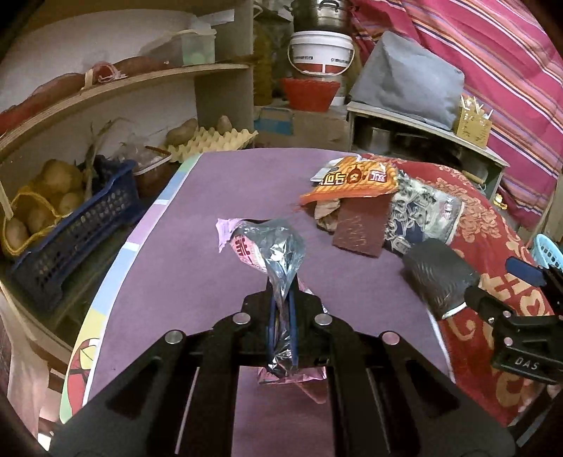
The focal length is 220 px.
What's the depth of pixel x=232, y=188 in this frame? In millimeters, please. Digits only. 339
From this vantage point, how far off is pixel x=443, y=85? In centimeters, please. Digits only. 54.3
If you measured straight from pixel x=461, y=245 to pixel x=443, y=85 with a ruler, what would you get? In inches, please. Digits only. 29.7
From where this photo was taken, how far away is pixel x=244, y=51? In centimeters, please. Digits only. 56.7
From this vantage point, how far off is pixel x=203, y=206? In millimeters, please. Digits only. 304
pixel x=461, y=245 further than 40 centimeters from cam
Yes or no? No.
